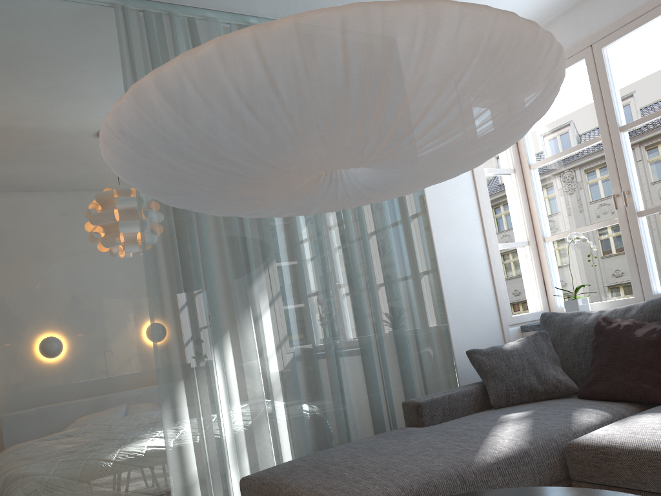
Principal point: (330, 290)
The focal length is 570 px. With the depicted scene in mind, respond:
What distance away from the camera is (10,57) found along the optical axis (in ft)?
8.31

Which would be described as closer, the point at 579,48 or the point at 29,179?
the point at 29,179

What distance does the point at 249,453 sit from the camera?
281 cm

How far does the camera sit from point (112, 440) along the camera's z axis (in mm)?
2511

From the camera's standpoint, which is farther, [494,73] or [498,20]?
[494,73]

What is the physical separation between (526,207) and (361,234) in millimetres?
1448

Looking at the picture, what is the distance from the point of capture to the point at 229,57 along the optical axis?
124 cm

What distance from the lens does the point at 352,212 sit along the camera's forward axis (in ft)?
10.9

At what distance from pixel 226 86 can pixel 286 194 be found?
644 millimetres

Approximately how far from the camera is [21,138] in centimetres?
251

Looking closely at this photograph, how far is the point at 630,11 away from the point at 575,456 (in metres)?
2.67

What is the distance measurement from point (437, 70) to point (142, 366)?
191cm

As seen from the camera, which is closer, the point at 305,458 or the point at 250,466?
the point at 305,458

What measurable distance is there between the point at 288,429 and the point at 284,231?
104 cm

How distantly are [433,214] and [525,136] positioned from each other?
20228mm

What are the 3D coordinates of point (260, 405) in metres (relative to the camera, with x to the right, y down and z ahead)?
(-0.35, 0.58, 2.87)

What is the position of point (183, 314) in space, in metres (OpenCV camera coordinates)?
(-0.71, 0.11, 2.75)

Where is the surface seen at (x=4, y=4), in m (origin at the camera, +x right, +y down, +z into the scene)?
(-1.46, -1.28, 2.55)

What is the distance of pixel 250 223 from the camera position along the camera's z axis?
3.00 m

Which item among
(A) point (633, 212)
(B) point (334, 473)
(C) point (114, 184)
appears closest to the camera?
(B) point (334, 473)

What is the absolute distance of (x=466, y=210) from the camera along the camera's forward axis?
3786mm

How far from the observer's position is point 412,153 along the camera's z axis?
1.67 metres

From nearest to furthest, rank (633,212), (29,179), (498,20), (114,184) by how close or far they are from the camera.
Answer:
1. (498,20)
2. (29,179)
3. (114,184)
4. (633,212)
